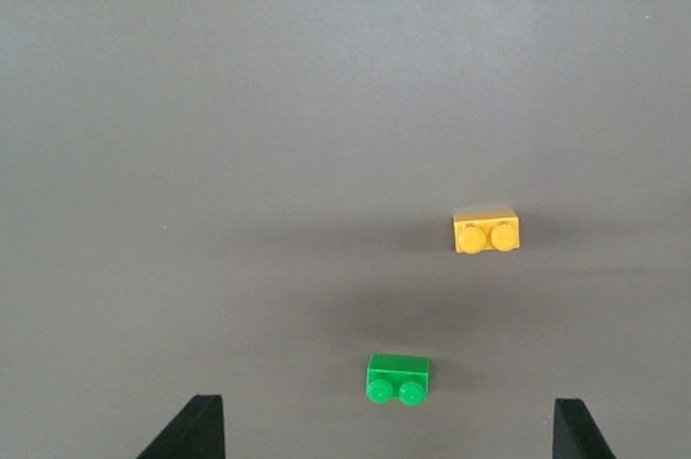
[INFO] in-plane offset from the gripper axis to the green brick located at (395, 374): Left 2.2 centimeters, down 15.2 centimeters
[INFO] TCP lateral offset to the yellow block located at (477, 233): Right 5.8 centimeters
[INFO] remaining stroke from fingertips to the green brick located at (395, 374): 39.6 centimeters
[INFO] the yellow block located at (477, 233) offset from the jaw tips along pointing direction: 37.2 centimeters
